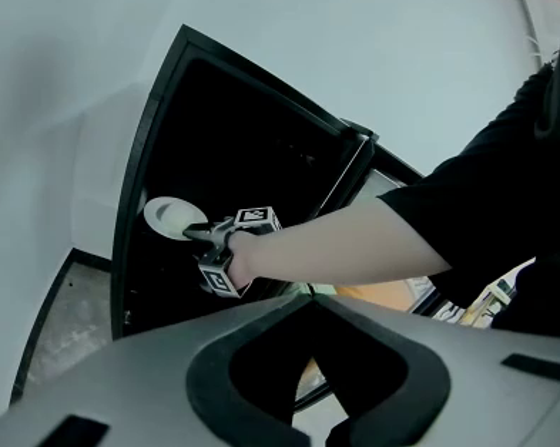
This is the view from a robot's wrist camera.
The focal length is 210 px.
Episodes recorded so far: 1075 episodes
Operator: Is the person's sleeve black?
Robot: Yes, the sleeve is black.
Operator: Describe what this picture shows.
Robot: A person in a black short-sleeved top reaches into a dark, box-like space with a hand-held gripper next to a round, pale dish, with a robot's gripper in the foreground.
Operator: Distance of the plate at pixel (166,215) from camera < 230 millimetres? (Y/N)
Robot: N.
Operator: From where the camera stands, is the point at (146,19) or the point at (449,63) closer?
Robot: The point at (146,19).
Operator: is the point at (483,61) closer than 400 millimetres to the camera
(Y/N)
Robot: N.
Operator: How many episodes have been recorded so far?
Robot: 1075 episodes
